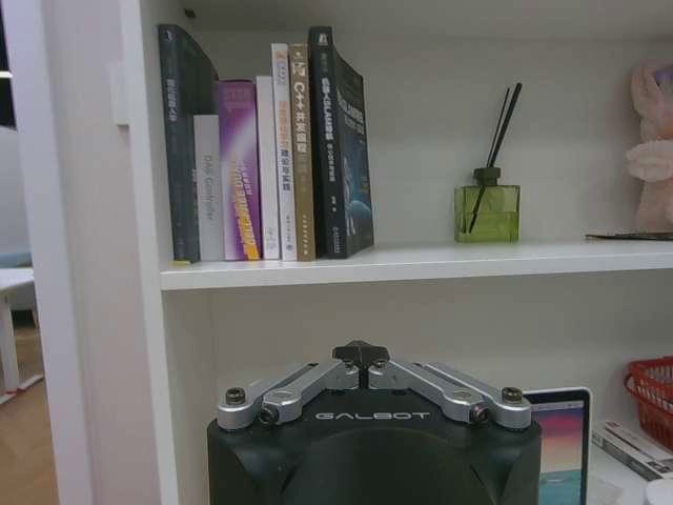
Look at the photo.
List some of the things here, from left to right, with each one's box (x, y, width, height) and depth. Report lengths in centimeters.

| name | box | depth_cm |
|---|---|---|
| white table | [0, 268, 34, 125] | 294.2 |
| black book | [159, 24, 59, 238] | 45.9 |
| white book | [193, 115, 31, 146] | 47.1 |
| purple book | [218, 80, 44, 180] | 45.8 |
| white book | [257, 76, 24, 184] | 46.3 |
| white book | [271, 43, 27, 218] | 44.1 |
| brown book | [289, 44, 26, 217] | 43.9 |
| black book | [309, 27, 64, 231] | 47.4 |
| green glass reed diffuser | [454, 83, 69, 159] | 64.7 |
| tablet | [525, 388, 66, 117] | 41.8 |
| white book | [592, 420, 81, 61] | 60.4 |

